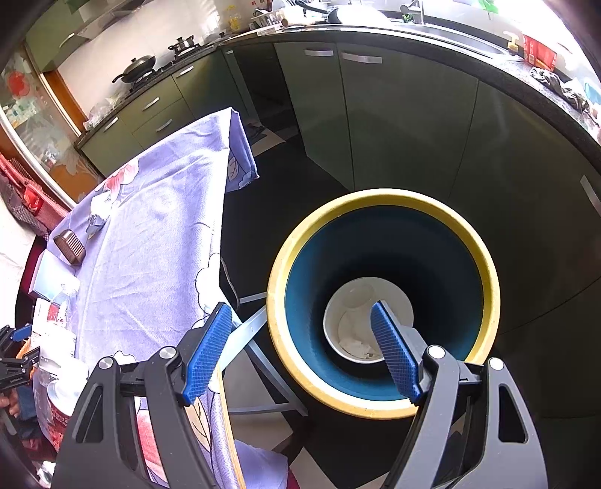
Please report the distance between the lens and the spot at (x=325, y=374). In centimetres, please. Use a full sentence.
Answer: From where the picture was taken, the spot at (x=325, y=374) is about 20.9 cm away.
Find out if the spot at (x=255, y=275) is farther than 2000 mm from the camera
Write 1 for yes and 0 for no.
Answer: 0
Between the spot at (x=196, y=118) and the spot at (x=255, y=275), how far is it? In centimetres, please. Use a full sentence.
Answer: The straight-line distance between the spot at (x=255, y=275) and the spot at (x=196, y=118) is 133.6 cm.
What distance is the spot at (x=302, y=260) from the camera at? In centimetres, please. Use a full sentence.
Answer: Relative to the camera, the spot at (x=302, y=260) sits at a depth of 25.2 cm.
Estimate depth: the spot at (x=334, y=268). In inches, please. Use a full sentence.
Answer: Looking through the camera, the spot at (x=334, y=268) is about 12.4 in away.
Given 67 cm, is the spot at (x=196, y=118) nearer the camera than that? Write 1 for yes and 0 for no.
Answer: 0
